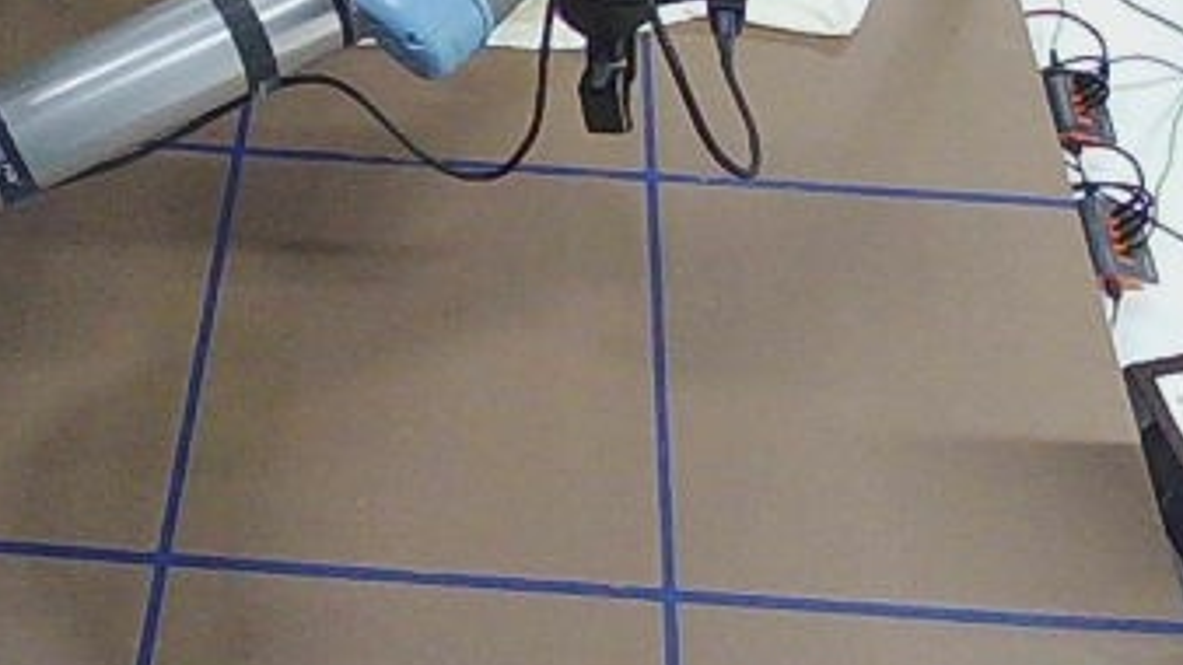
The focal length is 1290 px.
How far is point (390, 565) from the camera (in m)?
1.016
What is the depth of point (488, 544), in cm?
102.6
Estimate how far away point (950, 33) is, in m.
1.343
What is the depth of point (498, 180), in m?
1.228
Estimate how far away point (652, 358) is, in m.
1.121
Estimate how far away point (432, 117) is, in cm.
127.4
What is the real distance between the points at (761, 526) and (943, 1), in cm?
63.9
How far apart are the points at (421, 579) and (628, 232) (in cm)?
37.8
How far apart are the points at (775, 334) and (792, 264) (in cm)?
7.9
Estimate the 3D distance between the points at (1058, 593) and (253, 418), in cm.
65.3
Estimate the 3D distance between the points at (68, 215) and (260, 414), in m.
0.279
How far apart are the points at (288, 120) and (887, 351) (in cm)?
59.3
